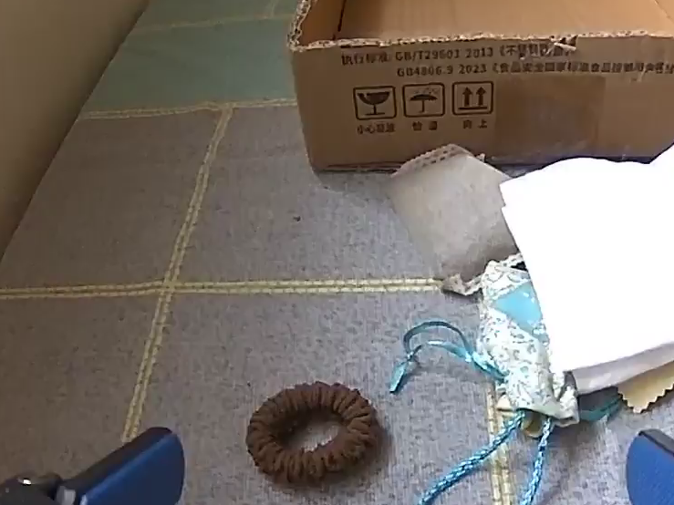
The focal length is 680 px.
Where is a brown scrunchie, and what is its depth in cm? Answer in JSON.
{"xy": [295, 408], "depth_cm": 24.6}
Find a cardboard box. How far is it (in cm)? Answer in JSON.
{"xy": [421, 66], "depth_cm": 30.9}
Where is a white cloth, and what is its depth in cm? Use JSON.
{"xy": [649, 264], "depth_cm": 25.4}
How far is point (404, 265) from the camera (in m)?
0.311
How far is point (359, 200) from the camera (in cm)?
34.2
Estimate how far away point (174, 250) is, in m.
0.323
